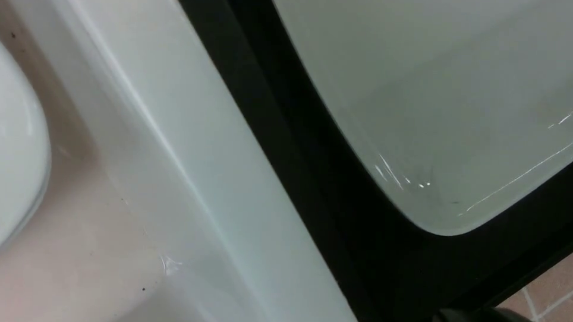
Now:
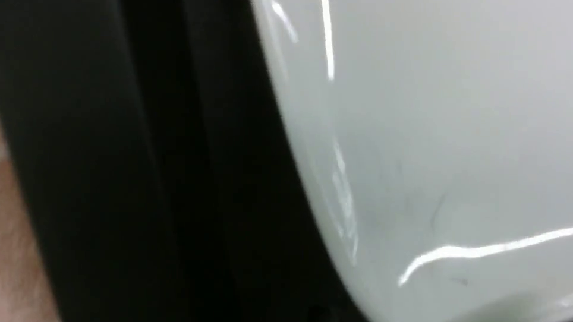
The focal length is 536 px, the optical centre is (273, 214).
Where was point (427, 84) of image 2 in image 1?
[430, 107]
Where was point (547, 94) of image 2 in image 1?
[483, 94]
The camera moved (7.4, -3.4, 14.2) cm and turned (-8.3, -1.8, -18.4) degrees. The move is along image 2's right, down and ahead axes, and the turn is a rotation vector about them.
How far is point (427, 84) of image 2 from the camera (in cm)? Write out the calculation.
Same point in image 1: (430, 107)
Lens distortion: small
Corrected for the turn = (430, 107) rotated by (8.3, 1.8, 18.4) degrees = (494, 84)
Disparity in x = 494 − 427 = 67 px
Pixels from centre = 494 − 273 = 221 px
Depth = (focal length × move right − pixels from centre × move ahead) / disparity = (536 × 7.4 − 221 × 14.2) / 67 = (3966.4 − 3138.2) / 67 = 828.2 / 67 = 12.4 cm
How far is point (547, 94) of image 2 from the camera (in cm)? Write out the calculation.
Same point in image 1: (483, 94)
Lens distortion: small
Corrected for the turn = (483, 94) rotated by (8.3, 1.8, 18.4) degrees = (552, 89)
Disparity in x = 552 − 547 = 5 px, too small to triangulate
Depth by eye ≈ 13.6 cm
